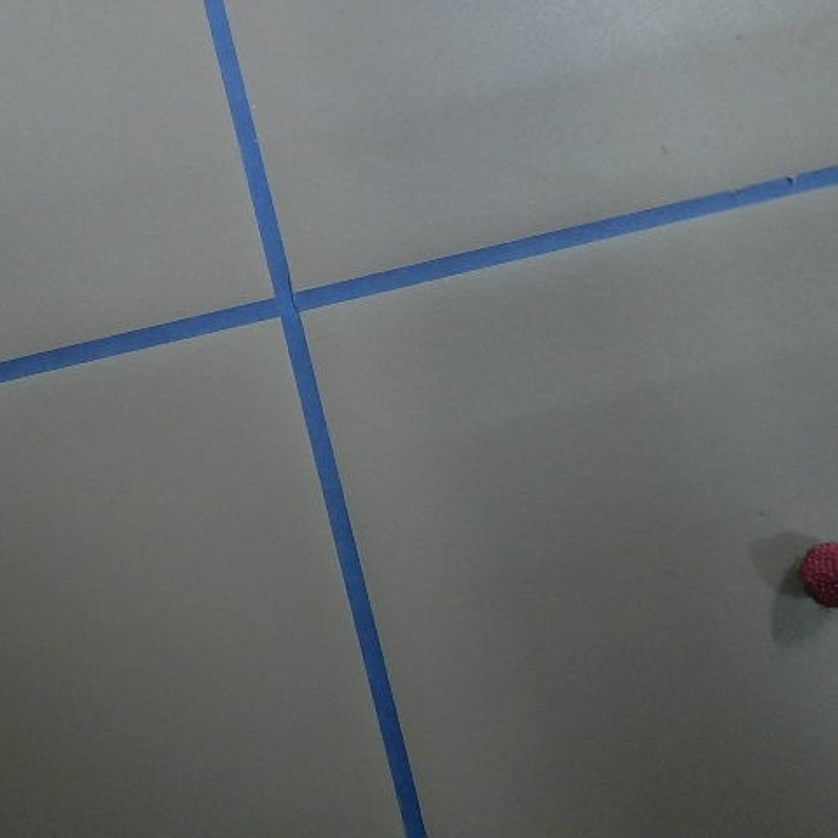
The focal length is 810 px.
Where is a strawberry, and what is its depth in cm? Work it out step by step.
Position in the image: (828, 571)
Edge pixels: (828, 543), (828, 606)
Size in the image = 606 - 543 = 63 px
Physical size: about 3.0 cm
Distance = focal length * physical size / size in the image = 810 * 3.0 / 63 = 38.6 cm
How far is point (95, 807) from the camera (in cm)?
39.3
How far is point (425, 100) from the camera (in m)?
0.411
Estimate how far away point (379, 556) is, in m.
0.401
